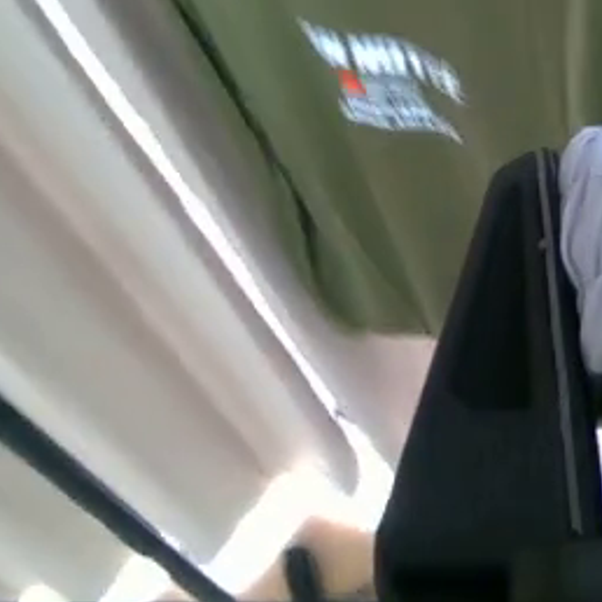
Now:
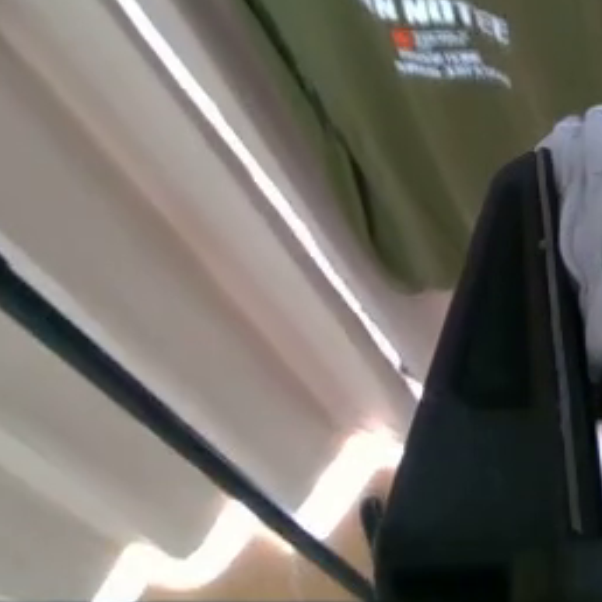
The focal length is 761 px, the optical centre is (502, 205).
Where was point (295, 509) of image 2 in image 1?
[212, 557]
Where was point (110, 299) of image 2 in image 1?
[25, 332]
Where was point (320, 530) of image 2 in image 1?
[240, 582]
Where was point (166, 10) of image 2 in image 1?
[105, 35]
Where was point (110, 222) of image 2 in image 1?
[30, 251]
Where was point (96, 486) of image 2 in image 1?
out of view
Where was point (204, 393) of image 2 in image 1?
[122, 432]
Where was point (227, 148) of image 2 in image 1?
[162, 179]
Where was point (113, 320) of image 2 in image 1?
[26, 354]
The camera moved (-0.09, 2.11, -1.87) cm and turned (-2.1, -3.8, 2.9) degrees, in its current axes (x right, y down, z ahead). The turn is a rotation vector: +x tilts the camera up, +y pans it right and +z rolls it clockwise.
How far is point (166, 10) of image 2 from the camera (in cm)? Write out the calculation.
Same point in image 1: (105, 35)
Lens distortion: small
Corrected for the turn = (105, 35) rotated by (2.1, 3.8, -2.9) degrees = (156, 30)
Parallax in y = 30 - 10 = 20 px
Pixels from centre = 30 - 205 = -175 px
Depth = (focal length × move down - pixels from centre × move ahead) / parallax = (761 × 2.11 - (-175) × (-1.87)) / 20 = (1605.71 - 327.25) / 20 = 1278.46 / 20 = 63.9 cm
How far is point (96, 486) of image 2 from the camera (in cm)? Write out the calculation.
Same point in image 1: out of view, so can't triangulate
Depth by eye ≈ 102.5 cm
